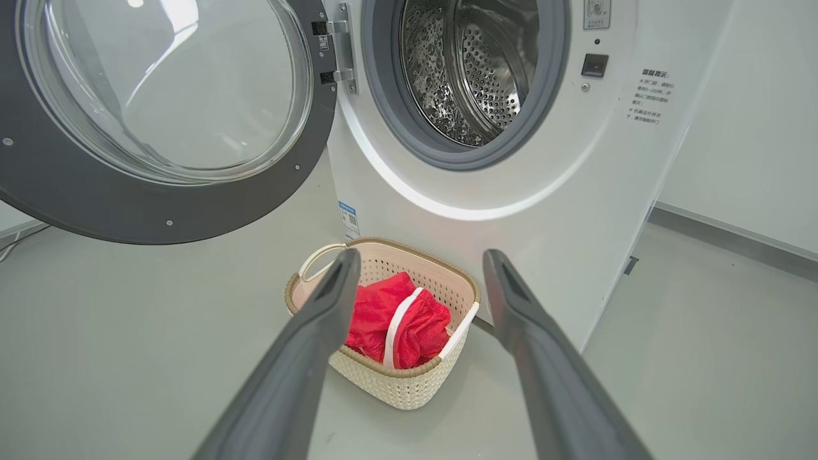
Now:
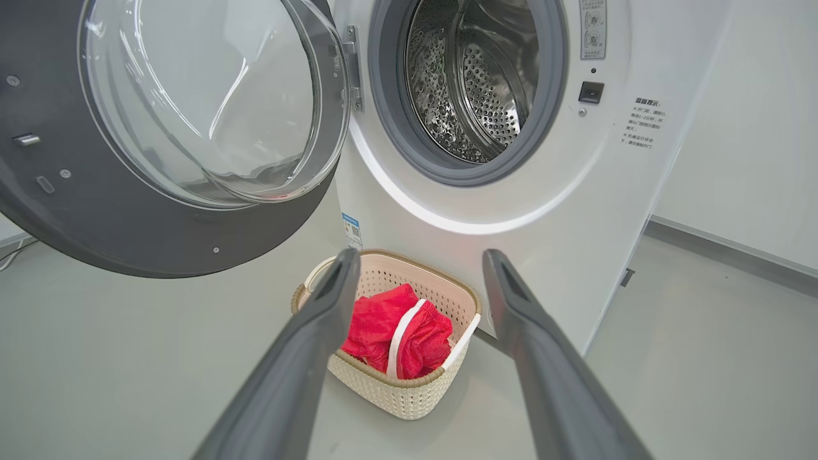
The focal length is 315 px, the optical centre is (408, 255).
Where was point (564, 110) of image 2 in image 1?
[566, 85]
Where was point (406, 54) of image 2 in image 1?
[401, 32]
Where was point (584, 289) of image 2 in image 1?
[586, 276]
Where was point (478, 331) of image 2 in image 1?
[476, 319]
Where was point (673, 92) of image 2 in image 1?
[682, 62]
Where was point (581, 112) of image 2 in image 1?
[584, 87]
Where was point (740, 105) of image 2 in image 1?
[749, 86]
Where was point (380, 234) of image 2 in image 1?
[377, 222]
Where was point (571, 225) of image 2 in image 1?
[573, 208]
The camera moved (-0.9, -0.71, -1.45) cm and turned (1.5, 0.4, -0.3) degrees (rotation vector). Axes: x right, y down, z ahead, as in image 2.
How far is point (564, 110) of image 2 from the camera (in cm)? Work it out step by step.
In image 1: (566, 85)
Lens distortion: small
Corrected for the turn = (566, 85) rotated by (-1.5, -0.4, 0.3) degrees = (562, 97)
Parallax in y = 97 − 110 = -13 px
Pixels from centre = 97 − 255 = -158 px
Depth = (focal length × move down − pixels from centre × move ahead) / parallax = (315 × (-0.71) − (-158) × (-1.45)) / (-13) = (-223.65 − 229.1) / (-13) = -452.75 / (-13) = 34.8 cm
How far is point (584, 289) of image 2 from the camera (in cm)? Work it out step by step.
In image 1: (586, 276)
Lens distortion: small
Corrected for the turn = (586, 276) rotated by (-1.5, -0.4, 0.3) degrees = (583, 285)
Parallax in y = 285 − 289 = -4 px, too small to triangulate
Depth by eye ≈ 41.3 cm
